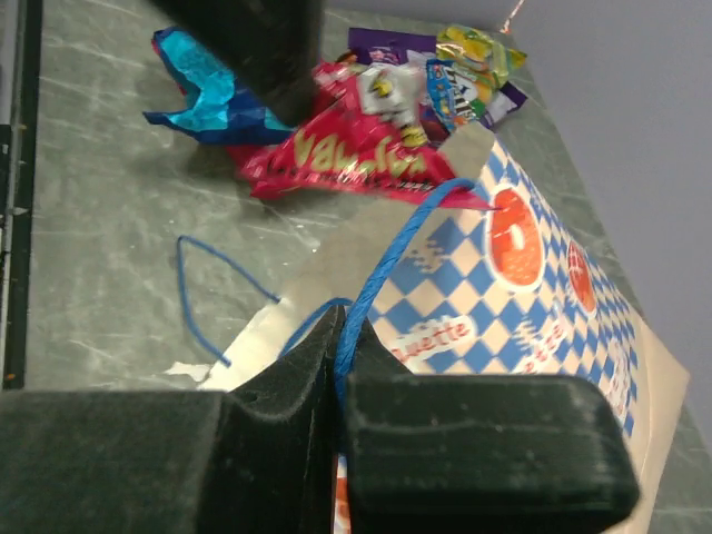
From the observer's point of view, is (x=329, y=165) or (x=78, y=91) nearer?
(x=329, y=165)

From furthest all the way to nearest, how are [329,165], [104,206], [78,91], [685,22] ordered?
[685,22] → [78,91] → [104,206] → [329,165]

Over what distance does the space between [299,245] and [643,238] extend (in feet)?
1.544

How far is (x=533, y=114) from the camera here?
2.305 ft

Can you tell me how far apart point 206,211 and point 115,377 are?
0.591 feet

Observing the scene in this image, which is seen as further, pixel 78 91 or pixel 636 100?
pixel 636 100

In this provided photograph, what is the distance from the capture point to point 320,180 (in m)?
0.172

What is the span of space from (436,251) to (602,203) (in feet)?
1.880

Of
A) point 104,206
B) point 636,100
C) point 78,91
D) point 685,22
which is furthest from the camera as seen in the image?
point 636,100

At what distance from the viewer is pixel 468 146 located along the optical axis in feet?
0.654

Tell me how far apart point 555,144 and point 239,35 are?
0.661m

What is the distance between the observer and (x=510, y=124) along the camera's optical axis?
26.48 inches

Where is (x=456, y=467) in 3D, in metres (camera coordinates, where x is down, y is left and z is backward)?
(0.017, -0.008, -0.036)

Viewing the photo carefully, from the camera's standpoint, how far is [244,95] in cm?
43.2

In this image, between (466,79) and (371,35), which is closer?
(371,35)

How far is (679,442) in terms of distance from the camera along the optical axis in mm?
527

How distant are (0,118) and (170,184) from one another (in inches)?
6.64

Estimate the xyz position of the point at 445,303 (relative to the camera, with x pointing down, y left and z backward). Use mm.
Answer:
(17, -36, -192)

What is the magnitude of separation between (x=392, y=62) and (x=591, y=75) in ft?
1.094

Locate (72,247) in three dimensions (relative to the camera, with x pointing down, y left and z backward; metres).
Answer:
(-0.015, 0.269, -0.399)

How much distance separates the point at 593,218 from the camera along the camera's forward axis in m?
0.644

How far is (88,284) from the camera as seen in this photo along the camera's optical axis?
39.0 centimetres

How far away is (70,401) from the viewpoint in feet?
0.114
